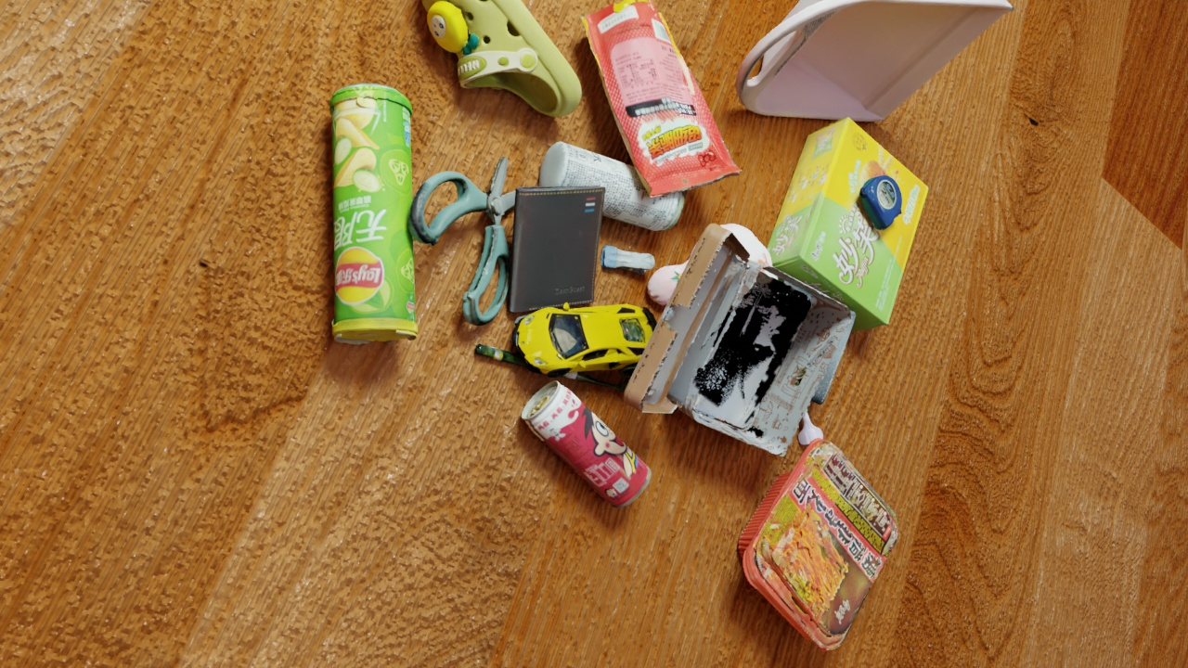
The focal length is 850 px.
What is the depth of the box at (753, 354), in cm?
84.5
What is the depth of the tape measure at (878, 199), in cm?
99.7
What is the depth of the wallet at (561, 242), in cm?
82.9
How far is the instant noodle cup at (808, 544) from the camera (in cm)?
93.3
